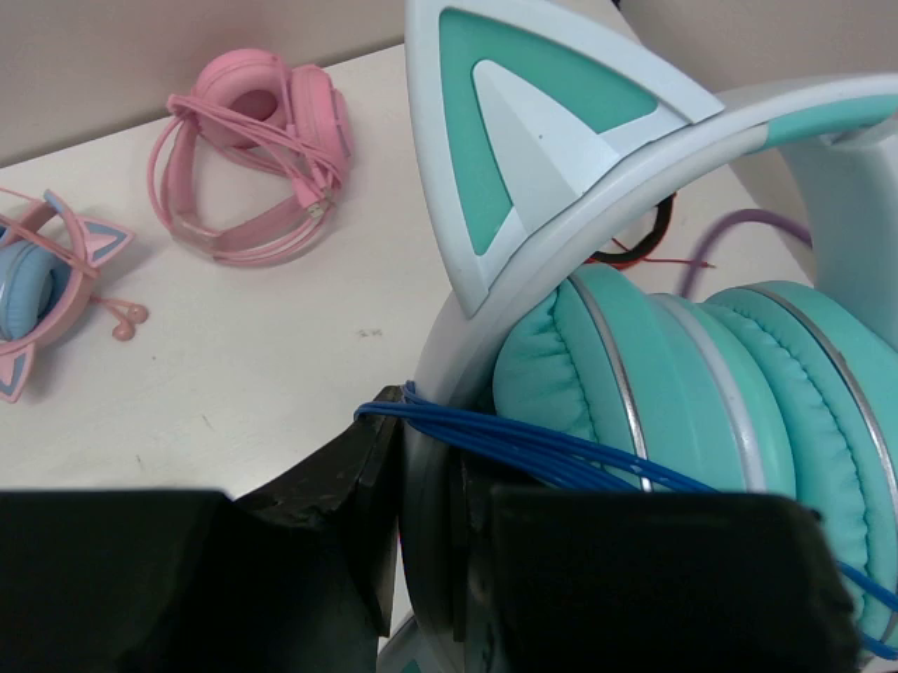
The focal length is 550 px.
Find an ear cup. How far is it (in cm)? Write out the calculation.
Position in the image: (32, 272)
Endpoints: (34, 246), (34, 327)
Apparent size = 327 - 246 = 81 px
True size ~ 6.7 cm
Distance = focal length * true size / apparent size = 550 * 6.7 / 81 = 45.5 cm
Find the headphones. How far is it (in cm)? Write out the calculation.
Position in the image: (247, 104)
Endpoints: (216, 261), (283, 61)
Apparent size = sqrt((283 - 216)**2 + (261 - 61)**2) = 211 px
True size ~ 19.8 cm
Distance = focal length * true size / apparent size = 550 * 19.8 / 211 = 51.6 cm
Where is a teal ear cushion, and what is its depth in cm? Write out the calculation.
Position in the image: (839, 480)
Endpoints: (793, 447), (859, 415)
Apparent size = sqrt((859 - 793)**2 + (447 - 415)**2) = 73 px
True size ~ 1.2 cm
Distance = focal length * true size / apparent size = 550 * 1.2 / 73 = 9.0 cm
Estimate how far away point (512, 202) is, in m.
0.089
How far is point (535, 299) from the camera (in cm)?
9.5
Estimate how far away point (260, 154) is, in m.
0.581
